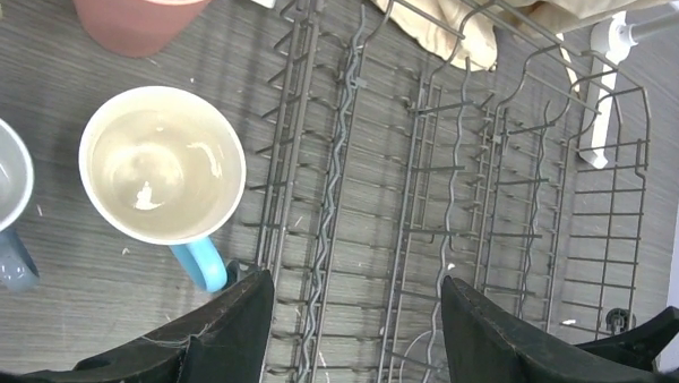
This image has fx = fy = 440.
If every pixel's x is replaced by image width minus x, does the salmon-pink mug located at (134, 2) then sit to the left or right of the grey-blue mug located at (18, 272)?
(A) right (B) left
B
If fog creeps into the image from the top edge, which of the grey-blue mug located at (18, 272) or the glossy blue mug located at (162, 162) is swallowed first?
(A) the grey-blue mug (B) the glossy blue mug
B
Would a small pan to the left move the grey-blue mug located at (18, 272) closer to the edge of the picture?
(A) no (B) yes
A
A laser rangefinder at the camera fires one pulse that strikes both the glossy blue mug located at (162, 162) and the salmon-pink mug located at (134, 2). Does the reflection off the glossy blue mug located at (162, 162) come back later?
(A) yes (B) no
A
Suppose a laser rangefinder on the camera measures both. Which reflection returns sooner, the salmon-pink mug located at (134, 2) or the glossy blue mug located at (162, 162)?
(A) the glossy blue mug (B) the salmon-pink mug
B
